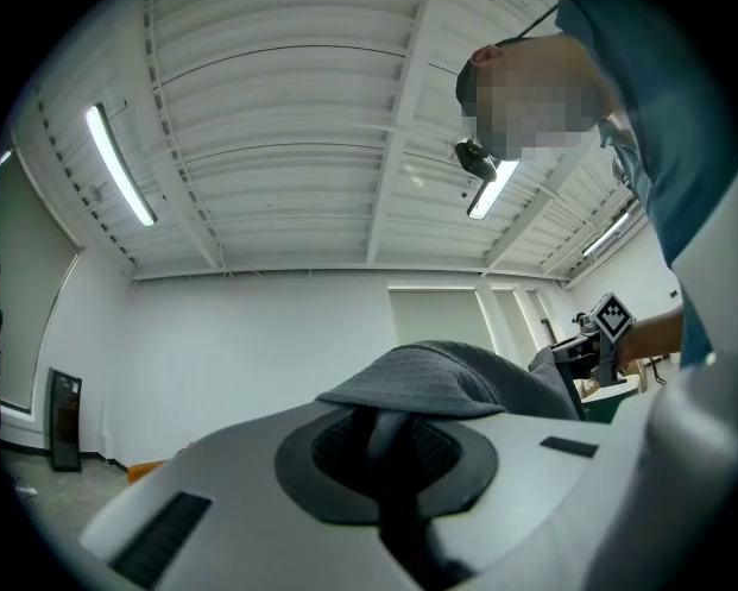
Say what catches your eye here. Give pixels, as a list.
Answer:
- fabric [426,378]

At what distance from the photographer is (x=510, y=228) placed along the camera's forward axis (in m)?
2.028

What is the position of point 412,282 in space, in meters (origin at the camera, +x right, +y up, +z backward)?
(0.595, 0.178, -2.382)

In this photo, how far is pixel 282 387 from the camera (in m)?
1.529

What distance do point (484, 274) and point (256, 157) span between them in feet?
10.742

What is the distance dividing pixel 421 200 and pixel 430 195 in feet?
0.356

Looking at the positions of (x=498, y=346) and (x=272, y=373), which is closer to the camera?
(x=272, y=373)

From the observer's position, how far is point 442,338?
2.213 m

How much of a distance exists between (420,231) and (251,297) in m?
2.165

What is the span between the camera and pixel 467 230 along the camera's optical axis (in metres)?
2.069

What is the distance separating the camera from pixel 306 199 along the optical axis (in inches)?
60.93

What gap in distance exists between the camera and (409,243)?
2192 mm

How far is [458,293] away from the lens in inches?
103.69

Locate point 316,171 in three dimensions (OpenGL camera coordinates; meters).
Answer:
(-0.452, 1.057, -1.333)

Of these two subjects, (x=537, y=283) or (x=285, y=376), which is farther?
(x=537, y=283)

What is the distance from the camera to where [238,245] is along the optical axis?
1.862 m

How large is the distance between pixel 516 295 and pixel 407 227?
2650 millimetres

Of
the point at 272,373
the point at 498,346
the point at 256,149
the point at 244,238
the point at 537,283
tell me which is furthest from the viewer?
the point at 537,283
